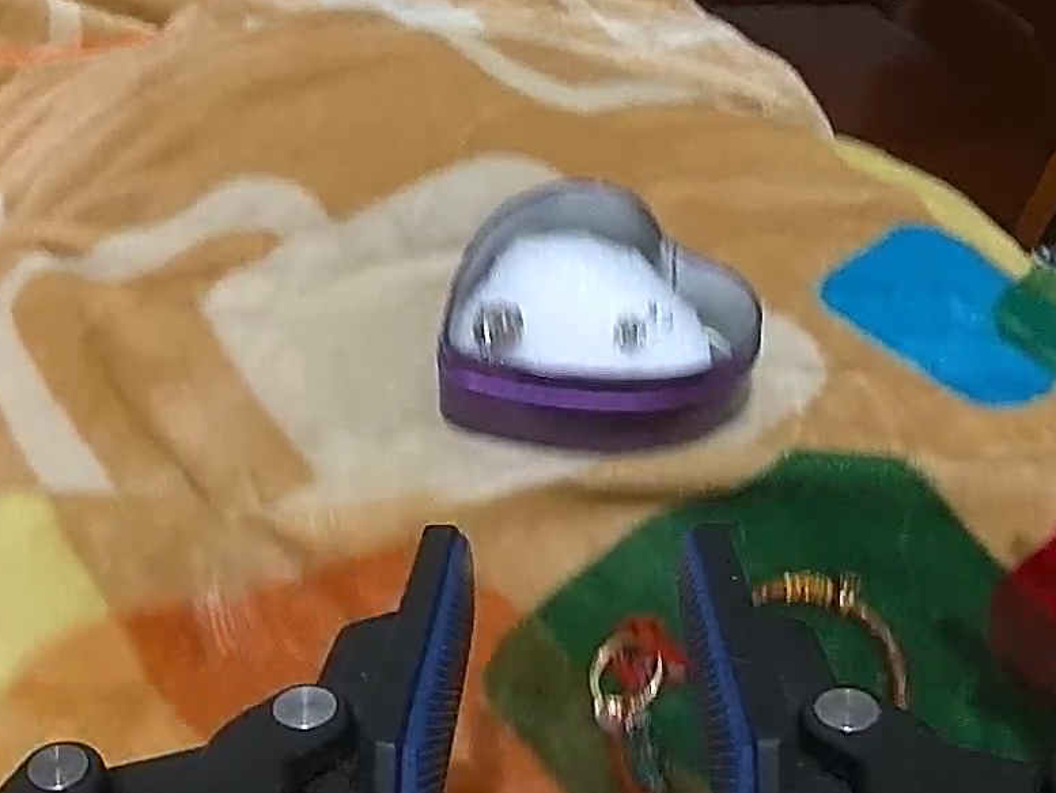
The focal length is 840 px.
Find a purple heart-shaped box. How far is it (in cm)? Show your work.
Position in the image: (589, 412)
Edges: (451, 293), (759, 344)
Span in pixels = sqrt((759 - 451)^2 + (344 - 293)^2) = 312 px
Actual span ≈ 9.5 cm
Distance from the camera = focal length * actual span / span in pixels = 840 * 9.5 / 312 = 25.6 cm
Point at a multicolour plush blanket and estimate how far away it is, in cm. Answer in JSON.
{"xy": [105, 203], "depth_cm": 28.4}
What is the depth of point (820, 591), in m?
0.217
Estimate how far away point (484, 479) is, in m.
0.233
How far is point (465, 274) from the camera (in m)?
0.259
